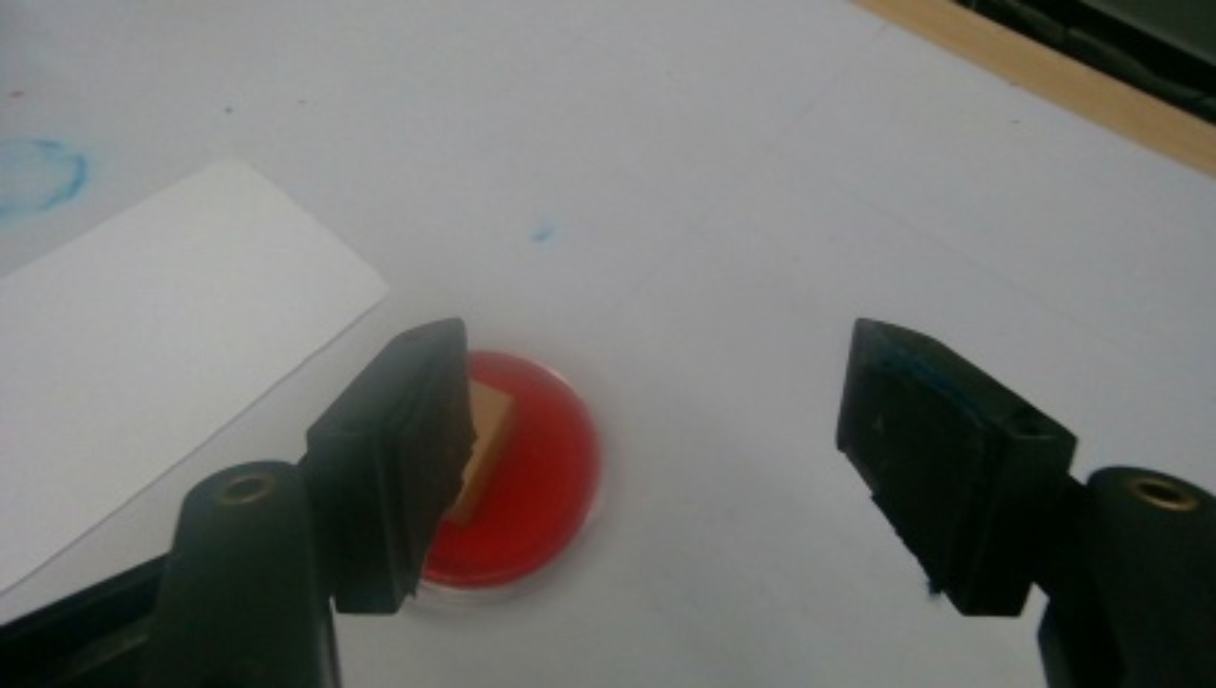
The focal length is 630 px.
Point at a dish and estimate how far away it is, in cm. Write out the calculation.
Position in the image: (537, 474)
Endpoints: (497, 594), (546, 367)
Apparent size = √((546 − 497)² + (594 − 367)²) = 232 px
Real size ≈ 7.2 cm
Distance from the camera = focal length × real size ÷ apparent size = 630 × 7.2 ÷ 232 = 19.6 cm
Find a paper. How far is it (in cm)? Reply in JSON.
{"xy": [144, 388], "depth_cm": 20.7}
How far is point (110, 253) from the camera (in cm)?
23.2
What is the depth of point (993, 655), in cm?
19.5
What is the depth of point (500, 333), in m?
0.23
